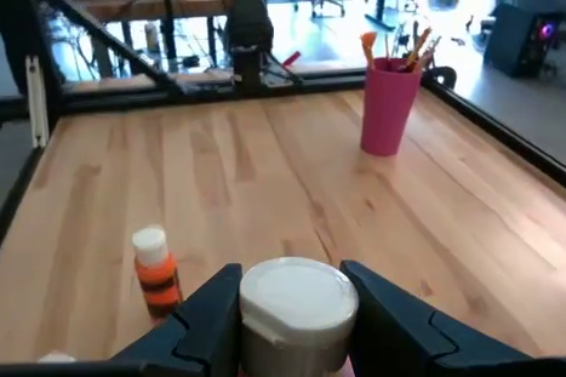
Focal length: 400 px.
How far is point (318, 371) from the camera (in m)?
0.083
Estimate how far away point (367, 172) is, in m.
0.567
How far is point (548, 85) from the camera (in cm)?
312.5
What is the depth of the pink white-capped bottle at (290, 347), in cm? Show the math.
Physical size ≈ 2.3 cm
Edge pixels: (241, 346), (346, 349)
Size in the image = √((346 - 241)² + (349 - 346)²) = 105 px
Distance from the camera = focal length × physical size / size in the image = 400 × 2.3 / 105 = 8.8 cm
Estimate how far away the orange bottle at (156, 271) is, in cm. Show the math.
Physical size ≈ 3.2 cm
Edge pixels: (138, 278), (176, 265)
Size in the image = √((176 - 138)² + (278 - 265)²) = 40 px
Distance from the camera = focal length × physical size / size in the image = 400 × 3.2 / 40 = 32.0 cm
